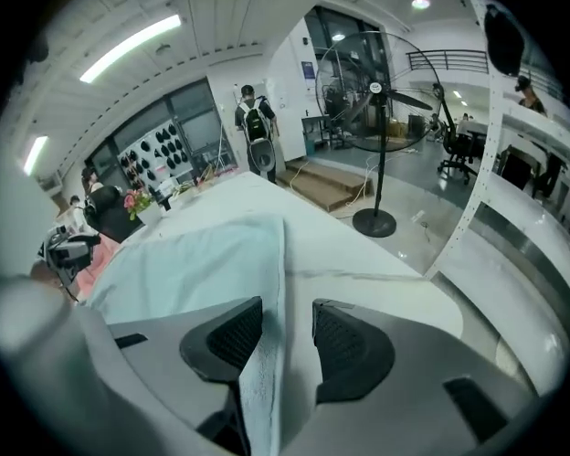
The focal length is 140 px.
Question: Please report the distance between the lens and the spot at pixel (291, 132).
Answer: 2371 millimeters

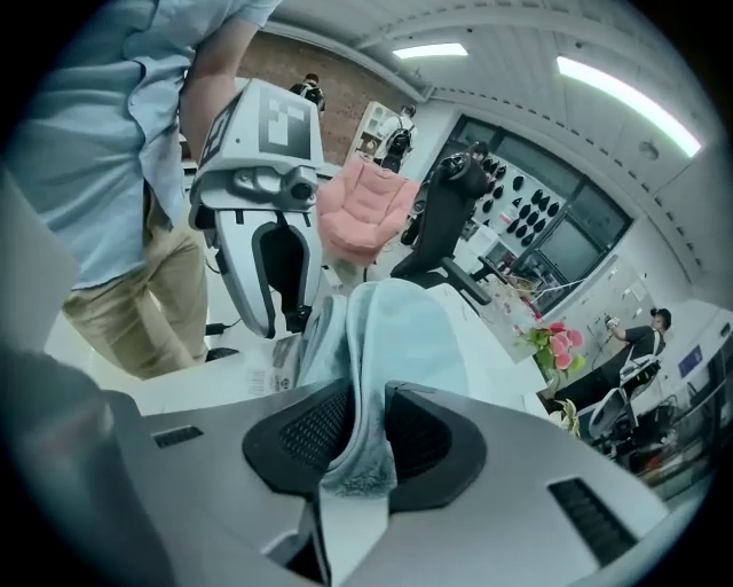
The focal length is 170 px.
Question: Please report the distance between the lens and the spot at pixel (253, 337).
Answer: 837 millimeters

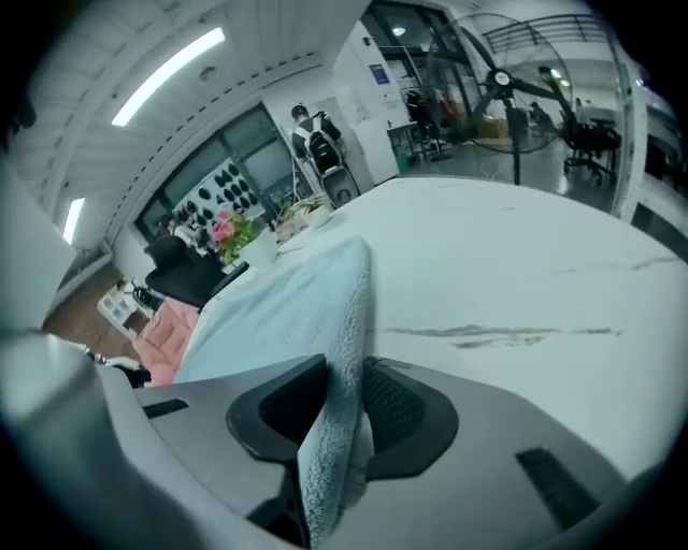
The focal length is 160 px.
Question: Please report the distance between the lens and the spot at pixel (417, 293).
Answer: 134 millimeters

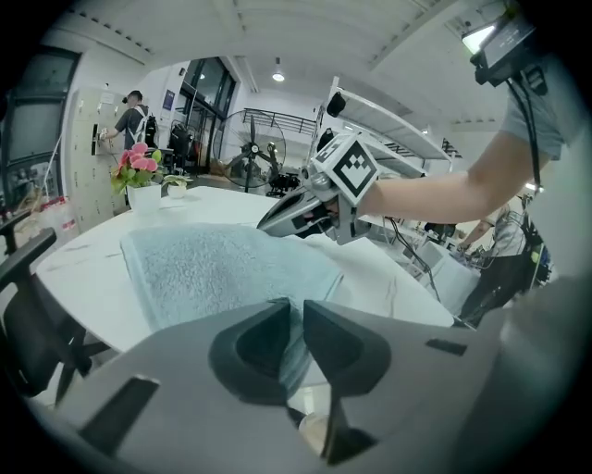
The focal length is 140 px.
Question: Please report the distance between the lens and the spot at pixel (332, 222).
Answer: 206 millimeters

